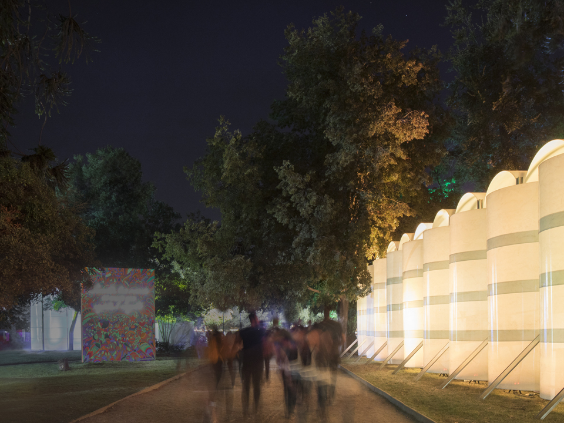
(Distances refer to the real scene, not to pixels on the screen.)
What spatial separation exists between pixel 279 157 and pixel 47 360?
18.6m

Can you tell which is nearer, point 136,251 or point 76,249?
point 76,249

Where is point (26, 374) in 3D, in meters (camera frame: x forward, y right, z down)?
(24.81, -10.15, 6.48)

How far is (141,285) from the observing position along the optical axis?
98.9 ft

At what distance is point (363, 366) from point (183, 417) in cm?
1531

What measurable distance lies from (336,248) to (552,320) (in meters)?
17.7

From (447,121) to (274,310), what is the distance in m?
15.0

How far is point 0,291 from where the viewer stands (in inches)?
628

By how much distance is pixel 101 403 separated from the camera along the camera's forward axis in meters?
13.6

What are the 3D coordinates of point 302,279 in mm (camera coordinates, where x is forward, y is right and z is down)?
(32799, 1105, 3592)

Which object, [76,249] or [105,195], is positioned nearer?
[76,249]

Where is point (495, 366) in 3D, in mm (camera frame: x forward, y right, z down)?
(15354, 5320, 3856)

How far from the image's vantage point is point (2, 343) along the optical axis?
2799 inches

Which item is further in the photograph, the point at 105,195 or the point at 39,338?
the point at 39,338

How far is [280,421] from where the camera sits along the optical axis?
11.2 m

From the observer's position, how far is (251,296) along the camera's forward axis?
108 ft

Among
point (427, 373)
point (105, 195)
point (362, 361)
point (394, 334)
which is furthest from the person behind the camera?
point (105, 195)

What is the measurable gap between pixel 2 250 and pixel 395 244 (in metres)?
16.9

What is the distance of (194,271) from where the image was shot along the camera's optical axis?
3493 cm

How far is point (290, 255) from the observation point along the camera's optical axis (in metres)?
32.2

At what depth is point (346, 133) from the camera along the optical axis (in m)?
29.4

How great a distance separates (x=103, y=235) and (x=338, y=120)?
2031 cm

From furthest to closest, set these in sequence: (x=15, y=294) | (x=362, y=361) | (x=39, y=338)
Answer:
(x=39, y=338) → (x=362, y=361) → (x=15, y=294)
